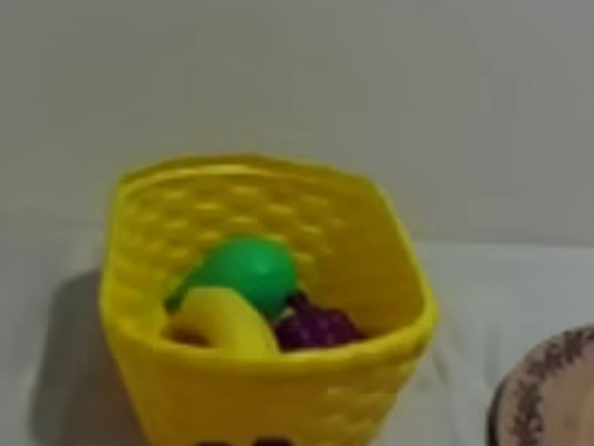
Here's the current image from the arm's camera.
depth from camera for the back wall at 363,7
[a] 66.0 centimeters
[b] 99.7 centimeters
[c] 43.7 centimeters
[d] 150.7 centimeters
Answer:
[a]
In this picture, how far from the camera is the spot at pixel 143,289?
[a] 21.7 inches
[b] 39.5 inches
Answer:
[a]
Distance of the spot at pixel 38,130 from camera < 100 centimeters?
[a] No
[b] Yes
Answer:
[b]
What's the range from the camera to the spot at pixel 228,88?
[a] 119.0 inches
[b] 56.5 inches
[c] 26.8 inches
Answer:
[c]
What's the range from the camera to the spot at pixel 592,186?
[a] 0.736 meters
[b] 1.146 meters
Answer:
[a]
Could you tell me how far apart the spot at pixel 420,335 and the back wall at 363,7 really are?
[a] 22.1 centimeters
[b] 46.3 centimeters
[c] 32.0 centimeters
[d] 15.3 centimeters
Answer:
[c]
